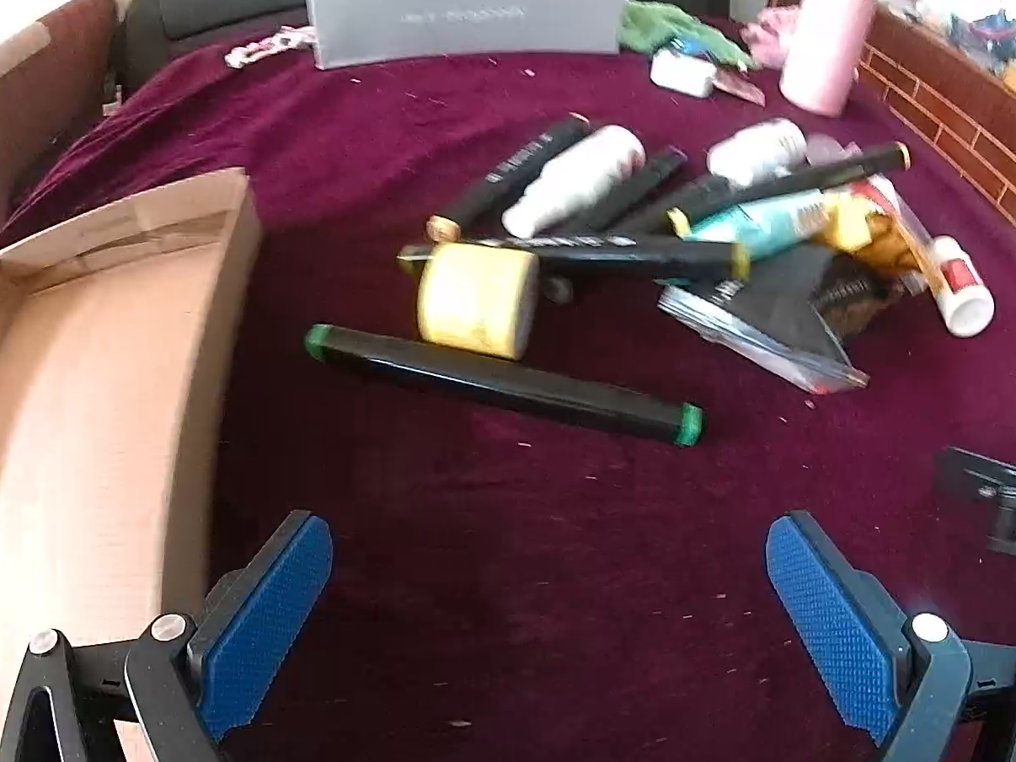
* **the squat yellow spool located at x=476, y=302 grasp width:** 4.3cm
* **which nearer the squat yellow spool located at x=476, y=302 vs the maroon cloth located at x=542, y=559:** the maroon cloth
